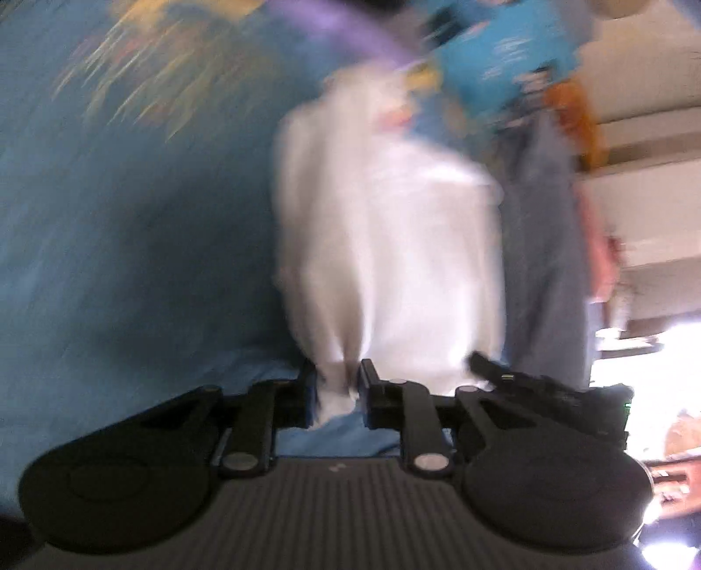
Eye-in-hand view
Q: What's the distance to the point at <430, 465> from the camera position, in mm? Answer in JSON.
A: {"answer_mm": 59}
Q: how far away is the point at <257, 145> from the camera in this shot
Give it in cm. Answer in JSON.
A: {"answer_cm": 17.6}
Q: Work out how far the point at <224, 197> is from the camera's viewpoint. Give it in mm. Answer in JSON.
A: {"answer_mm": 159}
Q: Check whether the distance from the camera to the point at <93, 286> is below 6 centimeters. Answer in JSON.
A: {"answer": false}
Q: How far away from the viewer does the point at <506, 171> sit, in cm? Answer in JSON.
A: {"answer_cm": 62.0}
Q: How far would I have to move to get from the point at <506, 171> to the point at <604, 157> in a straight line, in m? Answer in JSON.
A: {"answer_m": 0.518}
